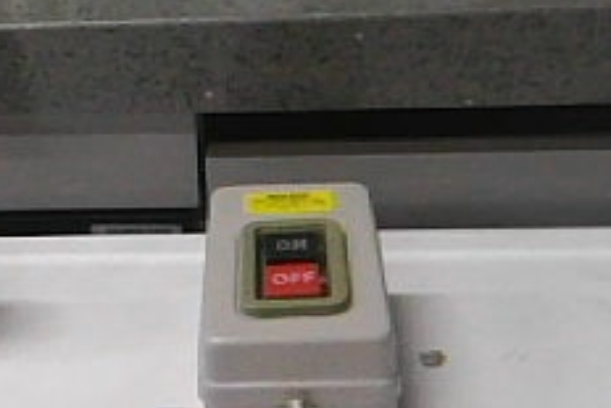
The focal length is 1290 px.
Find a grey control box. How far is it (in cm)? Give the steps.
Pixel: (301, 388)
Edges: (201, 325), (391, 325)
Size in the image = 391 − 201 = 190 px
Physical size ≈ 5.6 cm
Depth = focal length × physical size ÷ size in the image = 1290 × 5.6 ÷ 190 = 38.0 cm
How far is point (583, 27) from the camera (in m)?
0.475
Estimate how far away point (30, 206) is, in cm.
55.4
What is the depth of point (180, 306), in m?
0.490
